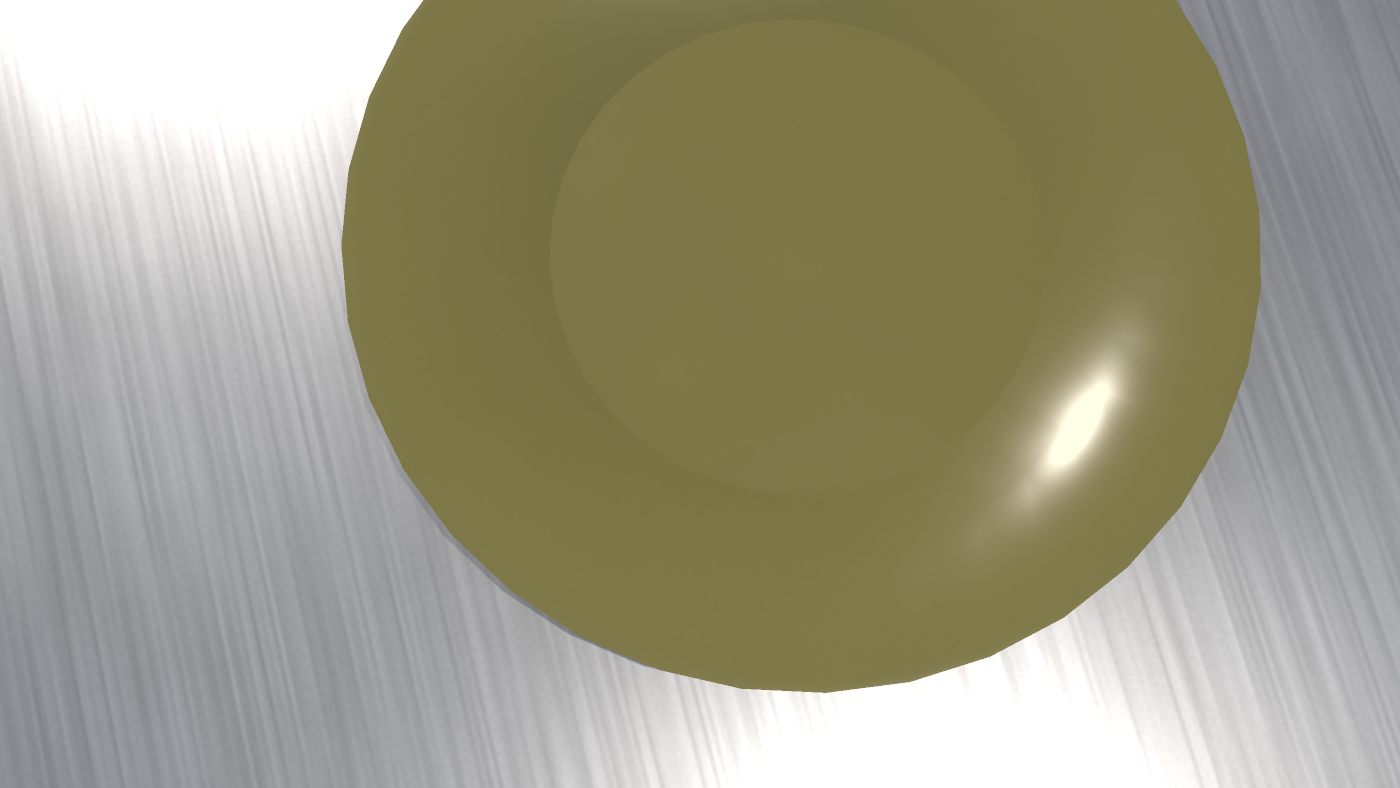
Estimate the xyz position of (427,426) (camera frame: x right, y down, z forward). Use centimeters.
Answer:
(-4.4, 0.5, 29.5)

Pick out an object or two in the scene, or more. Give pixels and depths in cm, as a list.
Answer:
- plate (802,313): 31.0 cm

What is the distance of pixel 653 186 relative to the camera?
31.5 cm

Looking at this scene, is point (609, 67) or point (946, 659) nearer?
point (946, 659)

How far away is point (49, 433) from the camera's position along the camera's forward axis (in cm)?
31.0

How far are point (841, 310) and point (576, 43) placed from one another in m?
0.065

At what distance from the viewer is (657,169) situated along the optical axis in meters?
0.316

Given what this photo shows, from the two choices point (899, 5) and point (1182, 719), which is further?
point (899, 5)

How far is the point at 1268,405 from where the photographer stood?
1.019 feet

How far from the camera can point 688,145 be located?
31.7cm

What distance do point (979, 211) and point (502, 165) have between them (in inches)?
3.25

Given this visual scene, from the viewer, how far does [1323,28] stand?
0.326 m

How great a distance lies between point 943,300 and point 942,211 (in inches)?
0.63

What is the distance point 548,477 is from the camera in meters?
0.297

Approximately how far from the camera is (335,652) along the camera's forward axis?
0.990 ft

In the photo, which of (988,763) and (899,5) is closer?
(988,763)

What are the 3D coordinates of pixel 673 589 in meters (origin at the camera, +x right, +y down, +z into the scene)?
(-0.004, 0.031, 0.291)
